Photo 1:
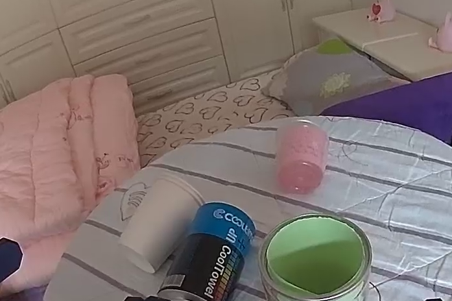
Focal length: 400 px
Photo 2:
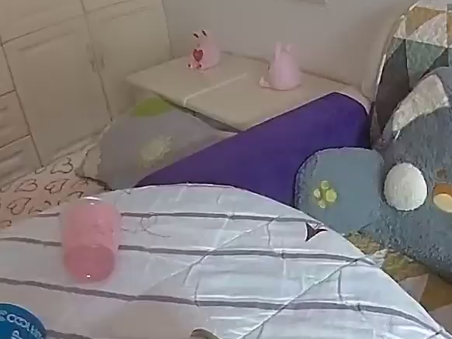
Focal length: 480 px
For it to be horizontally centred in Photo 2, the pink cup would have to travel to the right.
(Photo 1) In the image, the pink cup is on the right.
